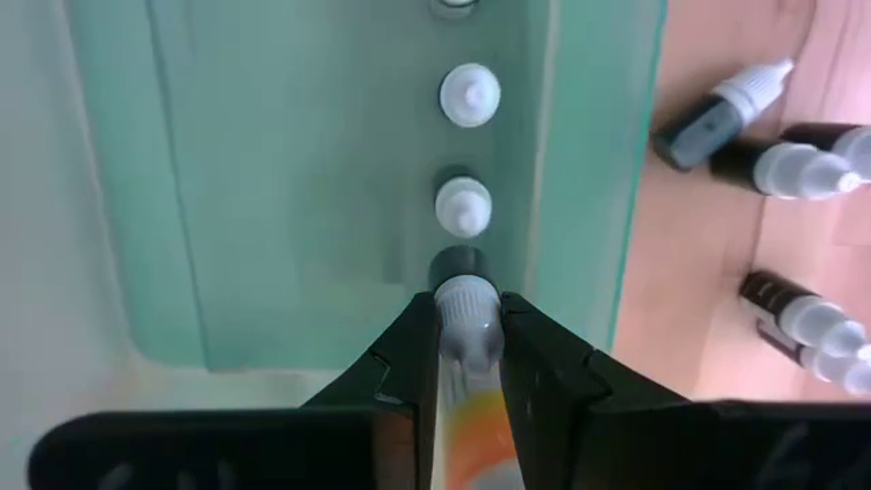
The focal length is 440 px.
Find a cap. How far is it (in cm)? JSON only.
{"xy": [470, 94], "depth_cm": 12.2}
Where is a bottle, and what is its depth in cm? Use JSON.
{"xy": [687, 140], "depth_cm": 15.1}
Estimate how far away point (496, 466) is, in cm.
10.3
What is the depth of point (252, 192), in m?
0.170
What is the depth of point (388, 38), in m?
0.155
